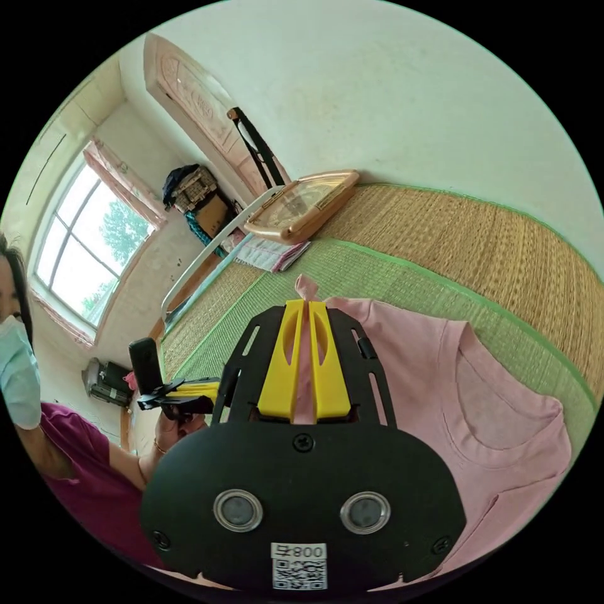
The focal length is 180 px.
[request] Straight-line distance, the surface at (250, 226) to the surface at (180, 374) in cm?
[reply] 63 cm
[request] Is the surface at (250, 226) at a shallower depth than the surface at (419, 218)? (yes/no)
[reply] no
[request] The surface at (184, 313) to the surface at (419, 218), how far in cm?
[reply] 100 cm
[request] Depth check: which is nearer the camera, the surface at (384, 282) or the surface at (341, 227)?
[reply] the surface at (384, 282)
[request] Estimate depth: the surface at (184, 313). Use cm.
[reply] 76 cm
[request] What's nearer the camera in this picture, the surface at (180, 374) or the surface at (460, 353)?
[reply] the surface at (460, 353)
